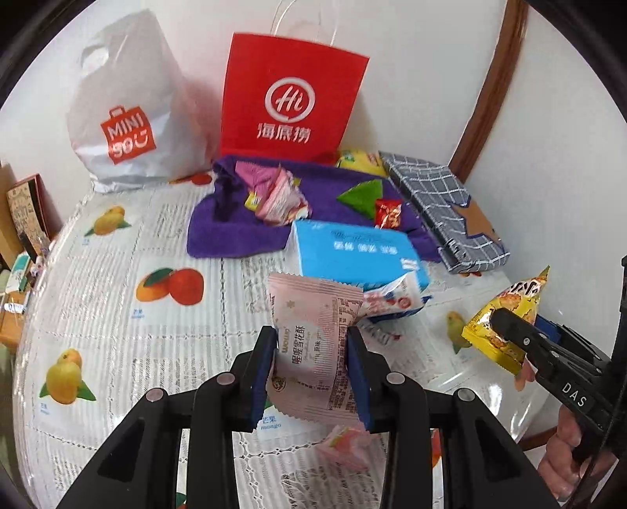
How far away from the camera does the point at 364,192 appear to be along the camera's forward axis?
1.241 ft

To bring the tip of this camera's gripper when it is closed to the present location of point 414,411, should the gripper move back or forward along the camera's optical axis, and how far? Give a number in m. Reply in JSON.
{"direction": "back", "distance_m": 0.073}

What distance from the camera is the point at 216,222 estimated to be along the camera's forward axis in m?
0.27

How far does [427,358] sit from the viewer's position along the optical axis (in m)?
0.25

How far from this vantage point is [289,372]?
108 millimetres

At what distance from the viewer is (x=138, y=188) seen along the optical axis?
33.1cm

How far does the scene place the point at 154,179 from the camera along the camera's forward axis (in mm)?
338

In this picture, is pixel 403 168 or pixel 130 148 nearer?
pixel 130 148

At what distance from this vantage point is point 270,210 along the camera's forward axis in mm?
263

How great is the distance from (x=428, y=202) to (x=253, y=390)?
455 millimetres

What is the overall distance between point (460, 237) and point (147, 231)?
54.6 cm

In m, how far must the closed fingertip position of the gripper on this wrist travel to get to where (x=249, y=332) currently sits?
0.12

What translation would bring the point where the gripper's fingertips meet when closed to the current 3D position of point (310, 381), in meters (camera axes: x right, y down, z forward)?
(0.001, 0.017, -0.024)

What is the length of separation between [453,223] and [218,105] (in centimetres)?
56.4

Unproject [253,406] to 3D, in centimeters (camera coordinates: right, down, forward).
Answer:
(-1.8, 4.3, 6.7)

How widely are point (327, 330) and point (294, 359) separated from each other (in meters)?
0.02

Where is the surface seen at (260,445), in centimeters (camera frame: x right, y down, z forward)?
(-4.0, 14.3, 15.8)

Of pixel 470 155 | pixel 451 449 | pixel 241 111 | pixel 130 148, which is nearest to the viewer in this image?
pixel 451 449

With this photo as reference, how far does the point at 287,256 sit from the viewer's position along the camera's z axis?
289mm

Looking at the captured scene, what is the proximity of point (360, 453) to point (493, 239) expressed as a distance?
0.54 meters

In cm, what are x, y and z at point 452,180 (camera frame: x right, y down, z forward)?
(37.7, -24.2, 51.9)

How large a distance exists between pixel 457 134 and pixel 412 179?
30.5 cm

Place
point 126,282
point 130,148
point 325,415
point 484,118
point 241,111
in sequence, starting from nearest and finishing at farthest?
1. point 325,415
2. point 126,282
3. point 130,148
4. point 241,111
5. point 484,118

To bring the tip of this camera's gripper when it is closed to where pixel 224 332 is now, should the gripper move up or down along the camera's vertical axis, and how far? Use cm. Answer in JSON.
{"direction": "down", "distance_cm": 2.4}

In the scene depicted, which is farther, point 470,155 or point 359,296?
point 470,155

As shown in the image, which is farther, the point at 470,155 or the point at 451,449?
the point at 470,155

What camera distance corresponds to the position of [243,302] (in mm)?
249
